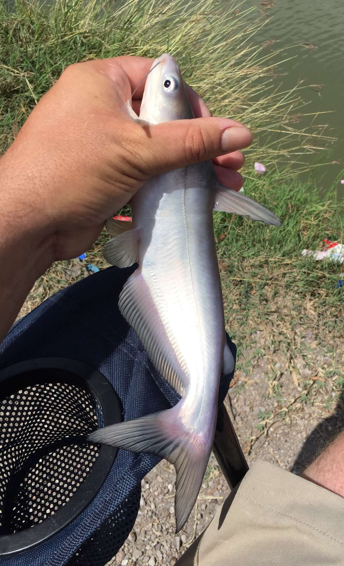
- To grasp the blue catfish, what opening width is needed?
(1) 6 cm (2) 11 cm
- 1
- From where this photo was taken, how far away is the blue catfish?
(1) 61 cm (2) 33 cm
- 2
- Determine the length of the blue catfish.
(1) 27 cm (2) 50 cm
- 1
